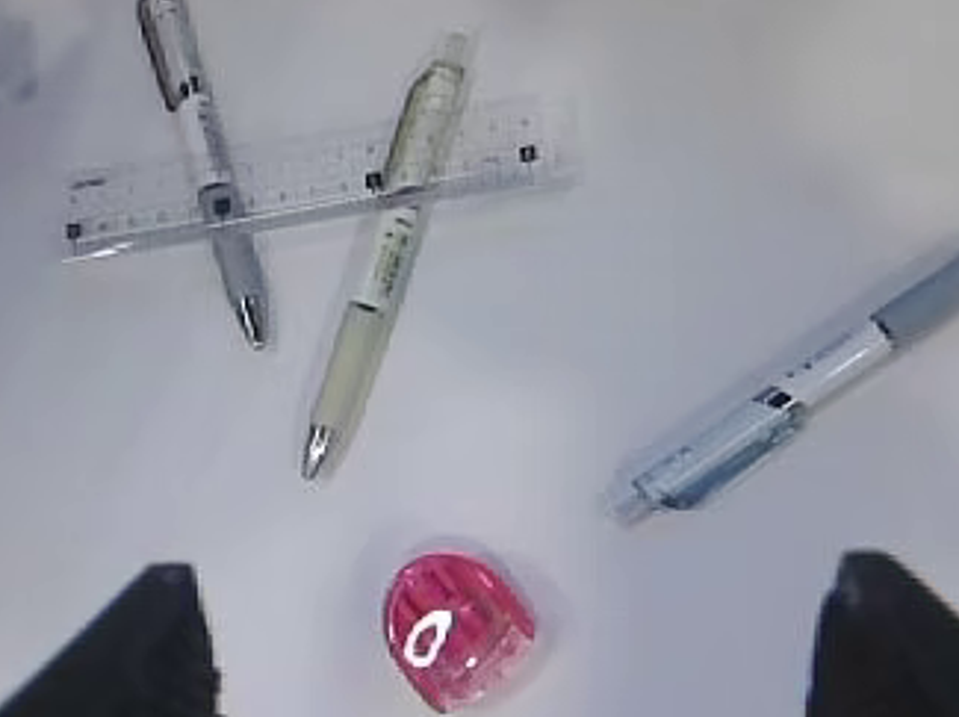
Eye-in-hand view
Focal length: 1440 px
Question: Estimate how much forward motion is left before the fingertips come level with the pink pencil sharpener. Say it as you would aloud.
Answer: Nine inches.

Question: What is the vertical displacement of the pink pencil sharpener from the gripper axis in the gripper's own frame? Say it as you would aloud.
Answer: Seven inches down.

